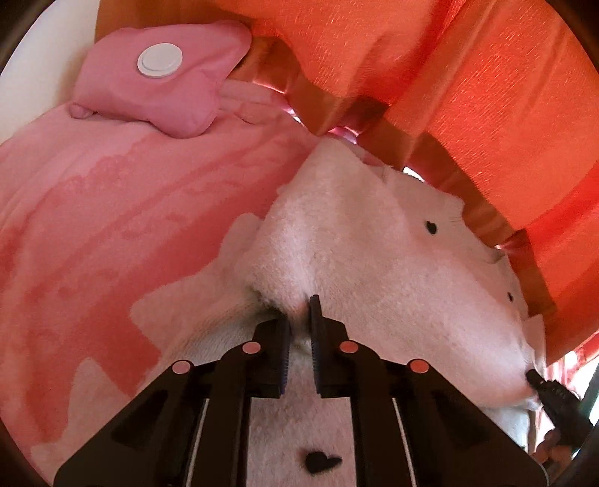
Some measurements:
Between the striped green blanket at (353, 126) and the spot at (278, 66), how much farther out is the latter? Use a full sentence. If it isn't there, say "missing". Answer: missing
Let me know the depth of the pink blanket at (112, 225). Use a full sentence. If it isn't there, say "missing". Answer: The z-distance from the camera to the pink blanket at (112, 225) is 11.2 centimeters.
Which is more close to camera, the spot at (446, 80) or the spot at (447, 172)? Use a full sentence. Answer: Weighing the spot at (446, 80) against the spot at (447, 172) for camera distance, the nearer is the spot at (446, 80).
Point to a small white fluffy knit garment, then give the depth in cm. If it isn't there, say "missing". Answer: (393, 262), 15.9 centimeters
